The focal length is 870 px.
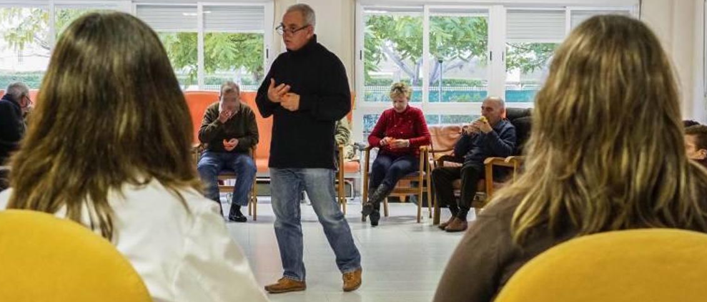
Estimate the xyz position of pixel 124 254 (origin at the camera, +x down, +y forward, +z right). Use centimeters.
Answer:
(16, 134, -35)

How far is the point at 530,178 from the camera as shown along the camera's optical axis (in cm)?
137

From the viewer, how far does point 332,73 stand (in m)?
4.46

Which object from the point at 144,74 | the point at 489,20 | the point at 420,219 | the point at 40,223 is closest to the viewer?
the point at 40,223

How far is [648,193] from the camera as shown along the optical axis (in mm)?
1316

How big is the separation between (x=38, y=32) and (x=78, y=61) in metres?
8.83

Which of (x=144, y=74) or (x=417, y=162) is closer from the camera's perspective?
(x=144, y=74)

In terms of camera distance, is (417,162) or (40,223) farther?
(417,162)

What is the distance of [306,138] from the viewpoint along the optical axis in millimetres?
4376

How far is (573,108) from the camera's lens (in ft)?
4.35

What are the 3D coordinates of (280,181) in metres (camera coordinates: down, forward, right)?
(0.15, 4.45, -0.37)

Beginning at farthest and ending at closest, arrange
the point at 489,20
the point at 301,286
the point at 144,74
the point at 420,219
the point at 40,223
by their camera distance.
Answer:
the point at 489,20 > the point at 420,219 > the point at 301,286 > the point at 144,74 > the point at 40,223

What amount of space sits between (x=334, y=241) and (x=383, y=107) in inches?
206

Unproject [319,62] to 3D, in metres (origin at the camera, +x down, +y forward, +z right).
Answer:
(-0.45, 4.46, -0.17)

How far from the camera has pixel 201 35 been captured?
378 inches

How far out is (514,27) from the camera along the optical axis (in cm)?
980

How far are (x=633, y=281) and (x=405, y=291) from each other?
368 centimetres

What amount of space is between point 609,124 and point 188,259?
0.68 m

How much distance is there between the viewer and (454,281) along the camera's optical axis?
1375mm

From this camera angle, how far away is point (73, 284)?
3.85ft

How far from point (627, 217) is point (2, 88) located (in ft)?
31.0

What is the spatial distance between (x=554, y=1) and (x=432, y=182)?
11.2 ft
